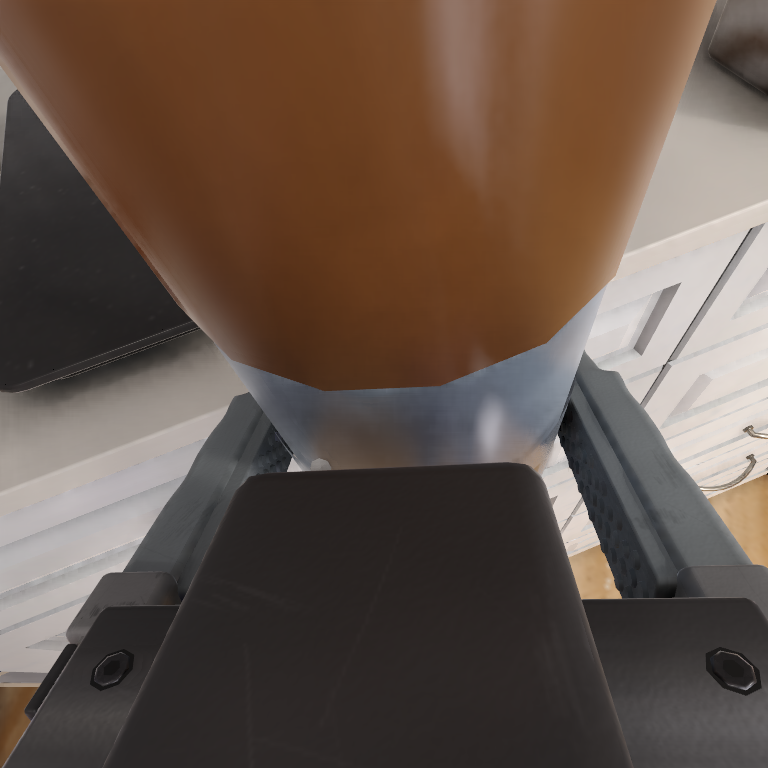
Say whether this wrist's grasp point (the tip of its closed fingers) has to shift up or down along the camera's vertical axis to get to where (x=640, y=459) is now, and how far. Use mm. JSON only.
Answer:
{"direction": "down", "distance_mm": 25}

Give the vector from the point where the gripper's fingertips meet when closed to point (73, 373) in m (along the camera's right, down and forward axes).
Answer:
(-0.170, 0.006, 0.088)

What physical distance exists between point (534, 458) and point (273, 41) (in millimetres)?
89

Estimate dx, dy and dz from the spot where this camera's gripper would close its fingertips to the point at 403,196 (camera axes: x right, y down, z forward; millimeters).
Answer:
(-11, -2, -131)

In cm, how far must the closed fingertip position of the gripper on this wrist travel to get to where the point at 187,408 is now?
13.4

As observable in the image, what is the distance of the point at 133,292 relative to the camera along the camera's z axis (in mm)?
256

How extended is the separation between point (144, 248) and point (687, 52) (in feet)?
0.177

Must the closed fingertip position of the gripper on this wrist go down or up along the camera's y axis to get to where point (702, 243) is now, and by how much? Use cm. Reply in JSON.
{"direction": "up", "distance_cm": 6.4}

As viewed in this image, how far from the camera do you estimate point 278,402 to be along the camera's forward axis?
0.075 meters

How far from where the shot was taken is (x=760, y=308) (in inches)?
15.34

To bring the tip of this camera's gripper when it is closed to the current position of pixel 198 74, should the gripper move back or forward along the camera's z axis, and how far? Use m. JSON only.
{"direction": "back", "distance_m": 0.138}

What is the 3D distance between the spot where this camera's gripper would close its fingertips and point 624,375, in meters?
0.294

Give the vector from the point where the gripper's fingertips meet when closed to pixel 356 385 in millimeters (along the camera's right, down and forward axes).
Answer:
(-16, 11, -108)

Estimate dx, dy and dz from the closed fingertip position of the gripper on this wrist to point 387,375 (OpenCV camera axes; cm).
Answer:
(-1.2, 1.0, -11.0)

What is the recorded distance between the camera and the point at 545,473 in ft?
1.826

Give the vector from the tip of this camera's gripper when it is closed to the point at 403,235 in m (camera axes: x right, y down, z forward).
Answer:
(-0.011, -0.001, -0.128)

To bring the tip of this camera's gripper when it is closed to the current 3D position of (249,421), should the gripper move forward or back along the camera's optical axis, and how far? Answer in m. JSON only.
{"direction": "back", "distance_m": 0.045}

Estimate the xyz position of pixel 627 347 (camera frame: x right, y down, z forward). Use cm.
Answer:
(18.2, -2.7, 37.9)

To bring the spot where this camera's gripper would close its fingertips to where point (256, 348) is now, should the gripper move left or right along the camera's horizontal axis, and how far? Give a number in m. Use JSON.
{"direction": "left", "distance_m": 0.027}

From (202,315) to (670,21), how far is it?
0.050 meters
